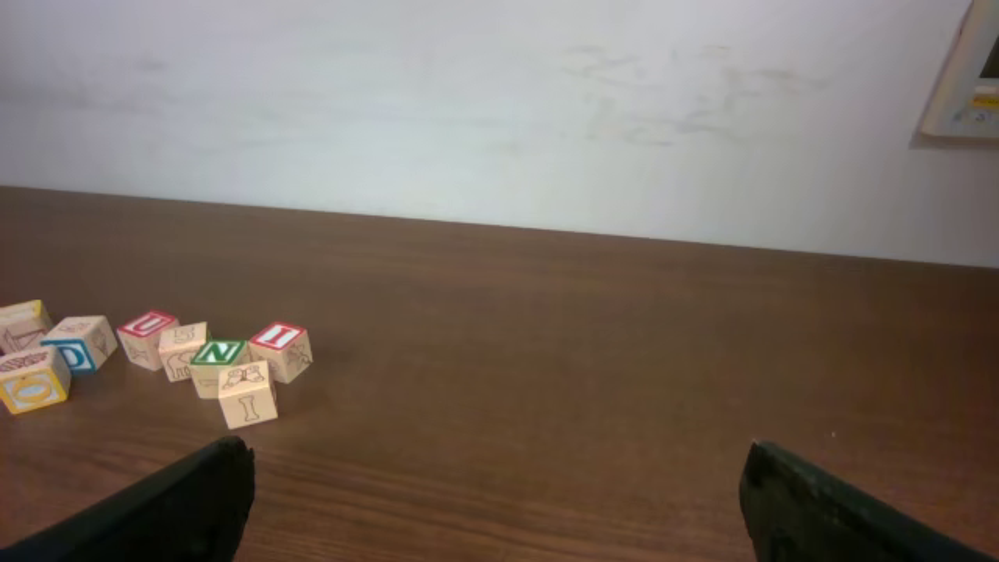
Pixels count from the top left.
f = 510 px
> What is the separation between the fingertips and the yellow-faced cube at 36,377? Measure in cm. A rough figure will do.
39 centimeters
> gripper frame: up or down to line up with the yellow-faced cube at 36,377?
down
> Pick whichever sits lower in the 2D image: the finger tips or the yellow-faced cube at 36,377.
the finger tips
